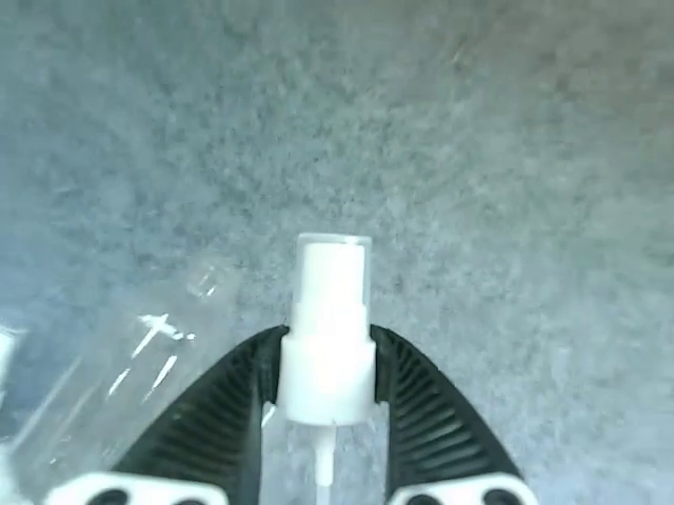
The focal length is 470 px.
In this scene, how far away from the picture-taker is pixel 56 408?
0.586 feet

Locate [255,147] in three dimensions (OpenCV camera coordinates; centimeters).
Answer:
(-3.6, -4.1, 18.4)

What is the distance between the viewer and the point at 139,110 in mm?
179

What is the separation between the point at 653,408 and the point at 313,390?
0.17 m

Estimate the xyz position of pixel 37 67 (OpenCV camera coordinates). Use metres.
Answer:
(-0.115, -0.069, 0.175)

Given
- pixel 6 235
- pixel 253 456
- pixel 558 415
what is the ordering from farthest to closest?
pixel 558 415, pixel 6 235, pixel 253 456

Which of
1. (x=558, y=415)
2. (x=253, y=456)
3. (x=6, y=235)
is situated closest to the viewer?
(x=253, y=456)

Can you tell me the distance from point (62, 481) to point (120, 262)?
0.282 feet

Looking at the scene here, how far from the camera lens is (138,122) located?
0.18m

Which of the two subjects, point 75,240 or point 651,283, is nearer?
point 75,240

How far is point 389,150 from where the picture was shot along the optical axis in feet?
0.62

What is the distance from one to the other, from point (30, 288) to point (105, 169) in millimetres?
52

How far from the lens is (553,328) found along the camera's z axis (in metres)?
0.20

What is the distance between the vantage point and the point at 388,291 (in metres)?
0.19

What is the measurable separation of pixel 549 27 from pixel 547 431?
16.5 centimetres

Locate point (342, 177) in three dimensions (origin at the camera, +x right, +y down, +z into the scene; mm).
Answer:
(-3, -30, 187)

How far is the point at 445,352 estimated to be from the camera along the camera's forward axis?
19.2 cm

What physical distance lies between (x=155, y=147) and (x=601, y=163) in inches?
6.99

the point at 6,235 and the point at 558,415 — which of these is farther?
the point at 558,415

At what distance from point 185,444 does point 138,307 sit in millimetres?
110

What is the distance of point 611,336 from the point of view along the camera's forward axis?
0.20 m

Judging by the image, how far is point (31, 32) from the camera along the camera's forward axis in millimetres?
175

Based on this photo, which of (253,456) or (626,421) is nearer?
(253,456)
